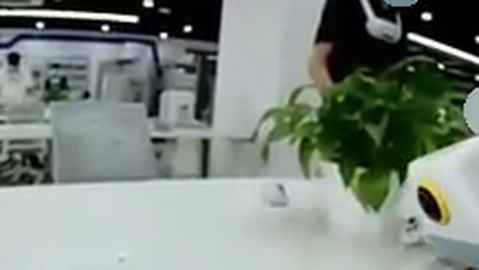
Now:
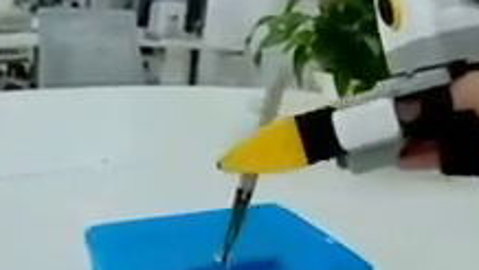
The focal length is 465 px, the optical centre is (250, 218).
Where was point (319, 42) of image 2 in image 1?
[324, 133]
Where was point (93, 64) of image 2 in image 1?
[106, 156]
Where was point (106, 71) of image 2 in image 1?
[119, 163]
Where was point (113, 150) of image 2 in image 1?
[127, 248]
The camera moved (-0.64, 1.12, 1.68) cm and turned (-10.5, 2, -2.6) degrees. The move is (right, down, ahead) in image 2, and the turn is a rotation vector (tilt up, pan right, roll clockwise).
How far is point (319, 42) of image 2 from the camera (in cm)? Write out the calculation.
Same point in image 1: (324, 133)
Lens distortion: too large to triangulate
Depth ≈ 71.8 cm
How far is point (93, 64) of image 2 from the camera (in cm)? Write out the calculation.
Same point in image 1: (106, 156)
Lens distortion: too large to triangulate
Depth ≈ 166.6 cm
